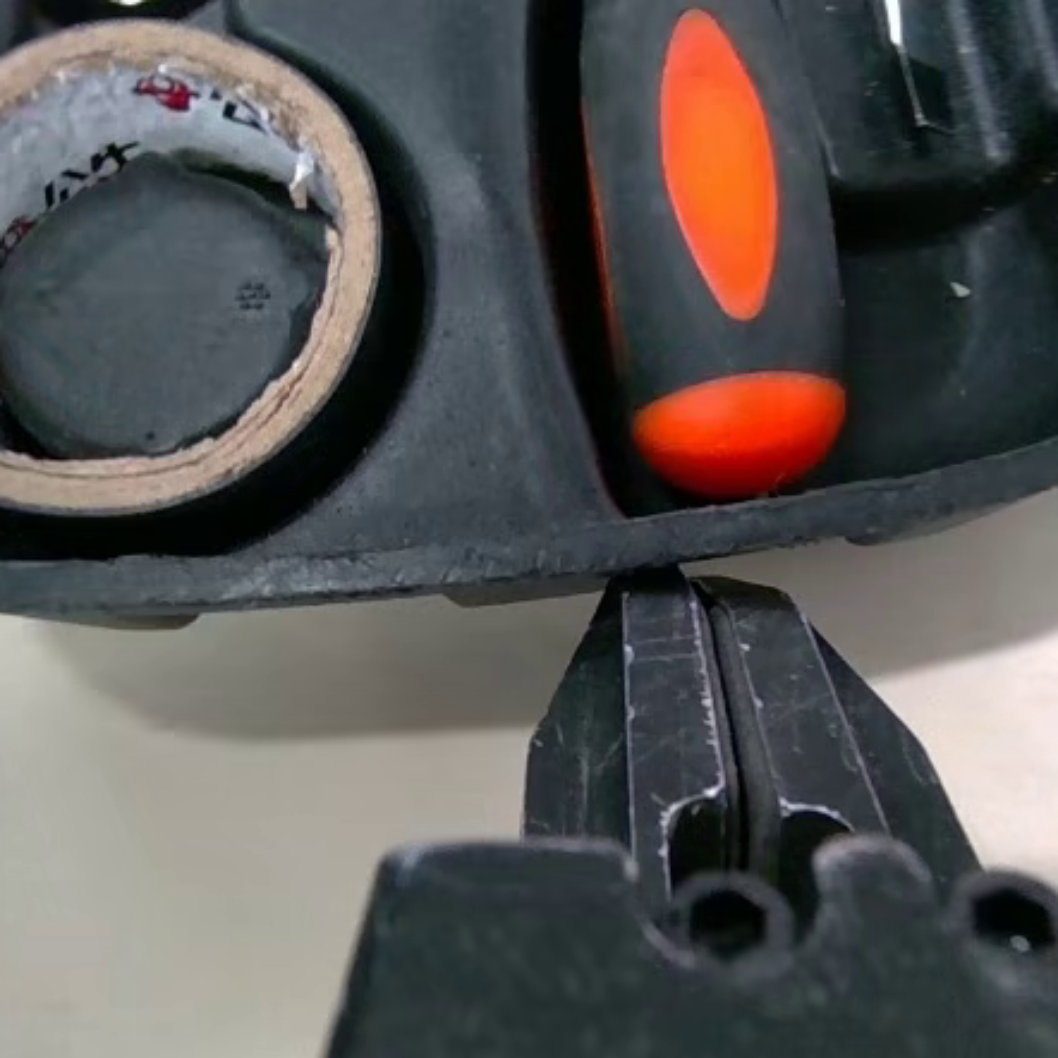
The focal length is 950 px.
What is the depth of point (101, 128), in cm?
11.0
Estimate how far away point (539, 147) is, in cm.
10.8
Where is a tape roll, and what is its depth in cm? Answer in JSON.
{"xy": [106, 264], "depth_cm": 10.8}
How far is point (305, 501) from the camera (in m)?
0.098
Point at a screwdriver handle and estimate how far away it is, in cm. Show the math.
Location: (719, 264)
Edges: (601, 258), (831, 228)
Apparent size = √((831 − 601)² + (258 − 228)²) = 232 px
Actual size ≈ 2.5 cm
Depth = focal length × actual size ÷ apparent size = 950 × 2.5 ÷ 232 = 10.2 cm
